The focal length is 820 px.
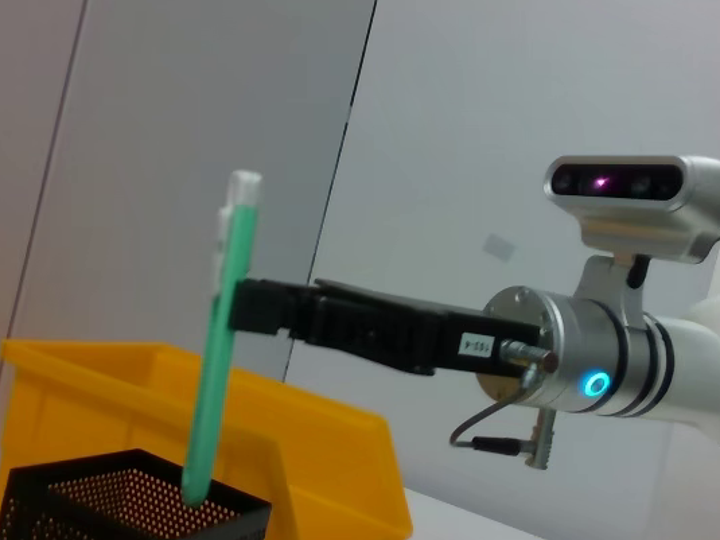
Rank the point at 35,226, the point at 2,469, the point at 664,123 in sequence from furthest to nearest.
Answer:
the point at 664,123
the point at 35,226
the point at 2,469

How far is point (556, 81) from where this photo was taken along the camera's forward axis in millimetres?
865

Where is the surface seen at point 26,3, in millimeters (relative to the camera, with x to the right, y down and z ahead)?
(-199, -159, 499)

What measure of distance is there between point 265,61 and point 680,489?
2573 millimetres

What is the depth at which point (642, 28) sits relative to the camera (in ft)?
2.763

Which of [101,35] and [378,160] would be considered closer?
[101,35]

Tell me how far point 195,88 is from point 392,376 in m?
0.387

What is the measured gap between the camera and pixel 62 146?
548mm

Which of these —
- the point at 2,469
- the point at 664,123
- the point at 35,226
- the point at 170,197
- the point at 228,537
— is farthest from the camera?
the point at 664,123

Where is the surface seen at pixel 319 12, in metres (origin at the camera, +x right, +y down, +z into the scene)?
(-0.040, -0.253, 0.820)

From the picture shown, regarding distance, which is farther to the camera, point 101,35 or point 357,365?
point 357,365

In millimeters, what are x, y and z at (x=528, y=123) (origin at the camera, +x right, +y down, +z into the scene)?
(177, -155, 872)

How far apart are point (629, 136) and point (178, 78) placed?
45.7cm

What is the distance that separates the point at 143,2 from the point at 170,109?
8.2 cm

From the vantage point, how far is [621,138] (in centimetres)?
84.1

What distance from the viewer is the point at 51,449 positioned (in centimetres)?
44.6

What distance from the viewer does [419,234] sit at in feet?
2.953

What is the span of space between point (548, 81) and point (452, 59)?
0.350ft

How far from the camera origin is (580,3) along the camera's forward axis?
863 millimetres

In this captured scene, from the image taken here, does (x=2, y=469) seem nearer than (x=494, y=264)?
Yes

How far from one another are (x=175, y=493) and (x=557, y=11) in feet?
2.290

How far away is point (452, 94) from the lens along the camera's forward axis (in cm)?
90.0

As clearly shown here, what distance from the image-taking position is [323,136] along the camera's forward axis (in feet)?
2.906
